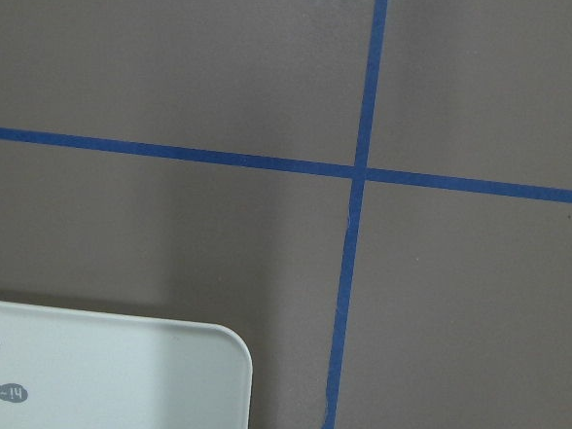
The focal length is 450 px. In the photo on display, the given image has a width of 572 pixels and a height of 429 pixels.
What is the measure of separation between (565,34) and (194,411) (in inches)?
16.53

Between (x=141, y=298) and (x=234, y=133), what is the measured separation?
15.7cm

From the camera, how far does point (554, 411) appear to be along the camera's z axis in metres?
0.35

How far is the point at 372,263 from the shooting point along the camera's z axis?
14.18 inches

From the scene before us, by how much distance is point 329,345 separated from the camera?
364 mm

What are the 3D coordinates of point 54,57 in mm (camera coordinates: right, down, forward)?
(-194, -132, 372)

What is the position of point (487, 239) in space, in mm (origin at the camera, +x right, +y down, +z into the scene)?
(158, 20, 355)

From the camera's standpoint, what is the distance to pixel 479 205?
13.95 inches

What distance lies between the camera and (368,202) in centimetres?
35.9

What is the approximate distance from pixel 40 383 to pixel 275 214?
24.6 centimetres

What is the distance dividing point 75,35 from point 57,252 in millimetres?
182

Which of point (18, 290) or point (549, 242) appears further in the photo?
point (18, 290)

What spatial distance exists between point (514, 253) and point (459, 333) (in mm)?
76

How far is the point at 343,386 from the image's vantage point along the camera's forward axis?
1.195 ft

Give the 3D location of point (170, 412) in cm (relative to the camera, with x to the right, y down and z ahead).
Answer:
(-9.5, 16.4, 37.0)

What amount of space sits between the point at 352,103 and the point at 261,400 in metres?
0.25

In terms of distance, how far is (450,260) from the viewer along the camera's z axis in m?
0.36

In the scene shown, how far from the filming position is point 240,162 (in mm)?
364

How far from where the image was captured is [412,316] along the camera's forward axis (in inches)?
14.15
